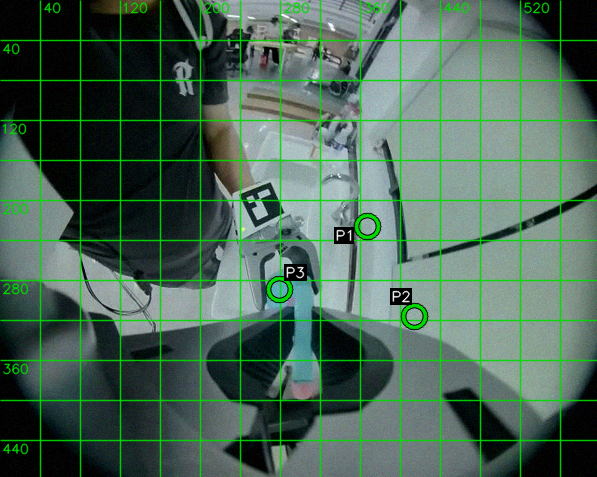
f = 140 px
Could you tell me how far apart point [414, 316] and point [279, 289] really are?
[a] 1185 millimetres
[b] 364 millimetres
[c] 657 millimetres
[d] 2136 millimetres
[a]
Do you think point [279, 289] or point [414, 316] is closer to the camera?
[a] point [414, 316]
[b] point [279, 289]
[b]
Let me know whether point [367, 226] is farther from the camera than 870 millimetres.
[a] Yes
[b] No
[a]
